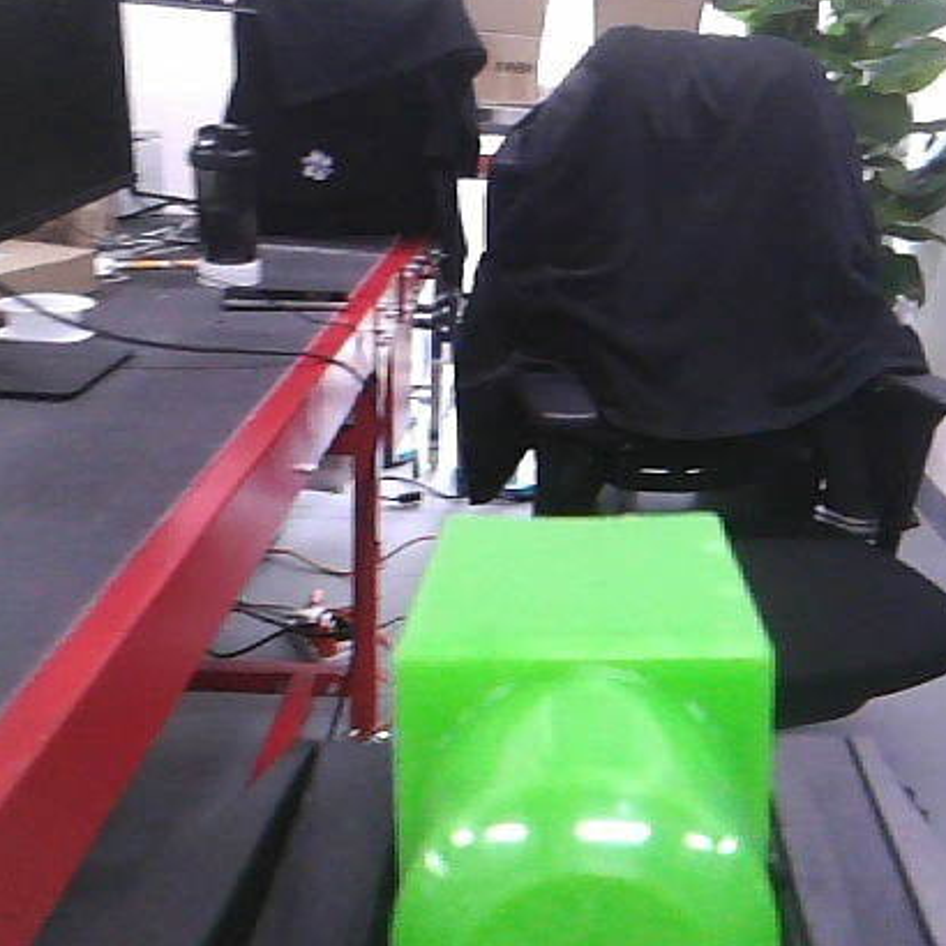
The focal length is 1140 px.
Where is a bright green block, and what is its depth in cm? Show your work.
Position in the image: (584, 656)
Opposite edges: (395, 804), (769, 804)
Size in pixels = 769 - 395 = 374 px
Physical size ≈ 2.9 cm
Depth = focal length · physical size / size in pixels = 1140 · 2.9 / 374 = 8.8 cm
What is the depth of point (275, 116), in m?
1.81
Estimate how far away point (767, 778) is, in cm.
9.2
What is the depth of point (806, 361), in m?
1.69
